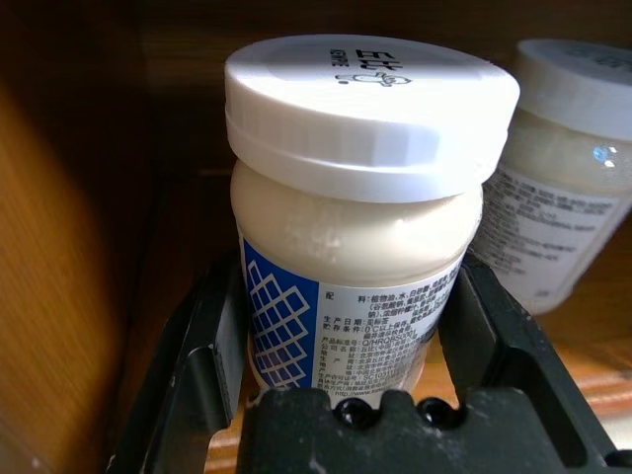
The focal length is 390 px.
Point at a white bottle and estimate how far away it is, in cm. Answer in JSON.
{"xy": [367, 138], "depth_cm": 5.4}
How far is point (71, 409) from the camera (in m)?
0.095
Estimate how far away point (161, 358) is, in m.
0.067
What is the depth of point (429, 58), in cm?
7.9
